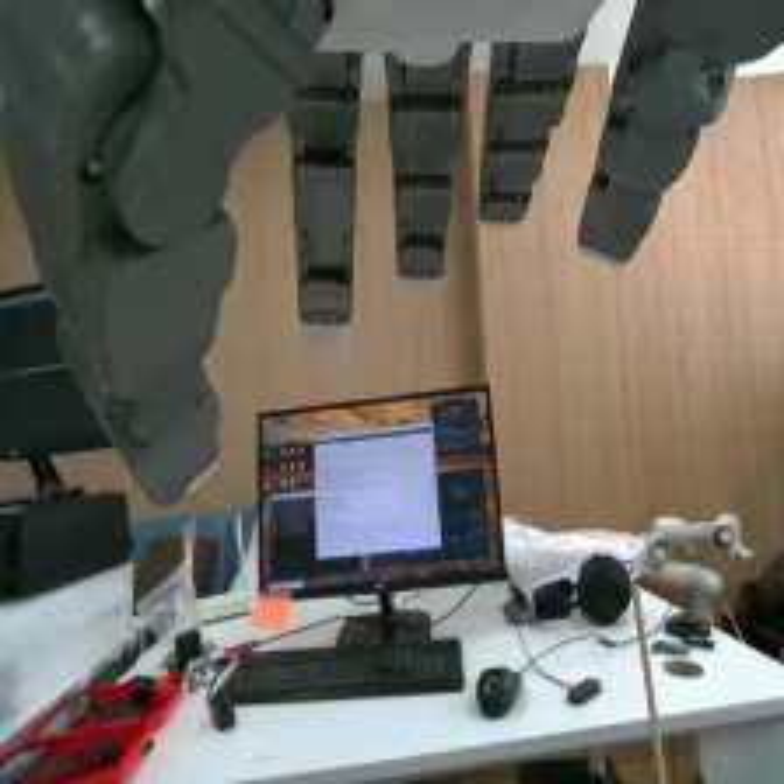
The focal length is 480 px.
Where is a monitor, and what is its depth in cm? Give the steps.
Position in the image: (376, 498)
Edge pixels: (260, 510), (494, 488)
Apparent span = sqrt((494 - 260)**2 + (510 - 488)**2) = 235 px
True span ~ 51.4 cm
Distance = focal length * true span / apparent span = 480 * 51.4 / 235 = 105.0 cm
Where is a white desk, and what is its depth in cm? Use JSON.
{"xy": [575, 708], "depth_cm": 71.1}
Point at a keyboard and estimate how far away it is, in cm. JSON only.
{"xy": [344, 673], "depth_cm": 85.3}
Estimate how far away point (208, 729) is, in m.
0.753
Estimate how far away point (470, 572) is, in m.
1.004
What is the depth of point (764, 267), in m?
2.927
